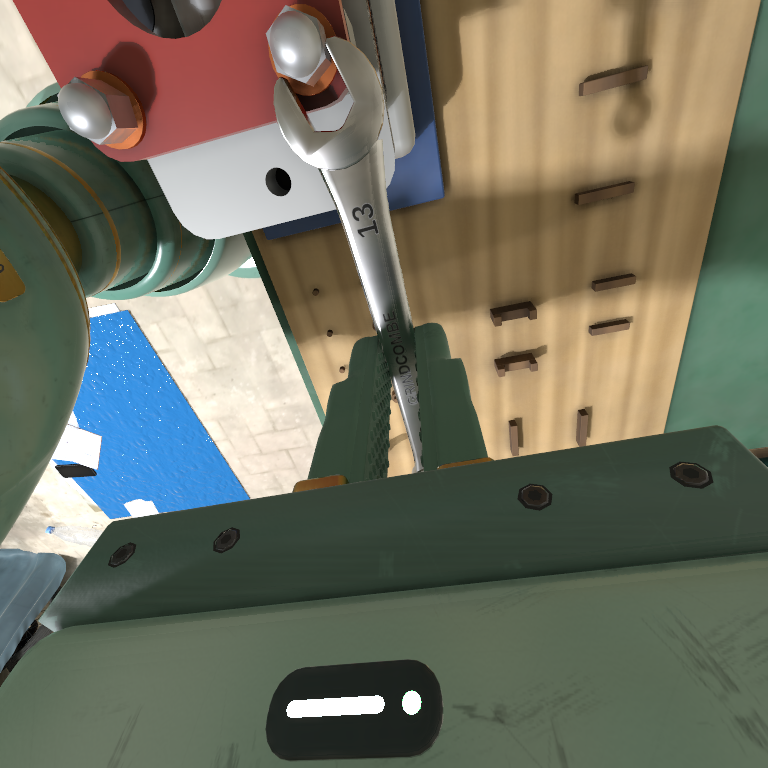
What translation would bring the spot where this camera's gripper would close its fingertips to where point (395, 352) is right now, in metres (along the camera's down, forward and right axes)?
(0.001, -0.007, -0.003)

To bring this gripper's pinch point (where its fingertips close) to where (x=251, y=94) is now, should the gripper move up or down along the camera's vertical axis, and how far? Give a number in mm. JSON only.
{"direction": "up", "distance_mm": 71}

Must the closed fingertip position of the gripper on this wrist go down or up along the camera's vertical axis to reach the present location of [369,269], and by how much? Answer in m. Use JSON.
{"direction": "up", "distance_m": 0.026}

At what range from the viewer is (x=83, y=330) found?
1.124ft

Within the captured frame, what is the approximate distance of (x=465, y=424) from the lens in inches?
3.64

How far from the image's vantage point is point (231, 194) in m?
0.161

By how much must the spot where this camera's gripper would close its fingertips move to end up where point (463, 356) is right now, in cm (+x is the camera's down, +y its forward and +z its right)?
(-1.8, 27.0, 7.9)

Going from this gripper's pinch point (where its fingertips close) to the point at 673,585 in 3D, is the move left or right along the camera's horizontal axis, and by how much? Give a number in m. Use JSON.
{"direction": "right", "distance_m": 0.025}

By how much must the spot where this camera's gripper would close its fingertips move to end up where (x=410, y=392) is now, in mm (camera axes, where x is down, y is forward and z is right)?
(16, 3, 3)

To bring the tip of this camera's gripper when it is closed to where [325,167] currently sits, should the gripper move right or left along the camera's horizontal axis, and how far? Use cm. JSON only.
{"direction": "left", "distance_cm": 2.4}

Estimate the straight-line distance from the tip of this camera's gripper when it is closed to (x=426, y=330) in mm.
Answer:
17

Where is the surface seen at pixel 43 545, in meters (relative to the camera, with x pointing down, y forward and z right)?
(0.860, 2.068, -1.812)

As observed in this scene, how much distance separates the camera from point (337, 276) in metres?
0.376

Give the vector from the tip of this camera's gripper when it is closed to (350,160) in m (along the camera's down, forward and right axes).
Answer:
(-0.052, -0.041, -0.017)

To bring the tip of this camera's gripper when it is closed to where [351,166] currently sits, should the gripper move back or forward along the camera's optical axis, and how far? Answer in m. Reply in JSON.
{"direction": "back", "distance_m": 0.039}

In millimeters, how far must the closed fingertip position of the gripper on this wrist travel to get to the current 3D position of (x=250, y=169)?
95

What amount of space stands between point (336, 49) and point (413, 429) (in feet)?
0.415

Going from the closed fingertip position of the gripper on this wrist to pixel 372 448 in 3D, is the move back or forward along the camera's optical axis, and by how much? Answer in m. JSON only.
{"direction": "back", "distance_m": 0.052}
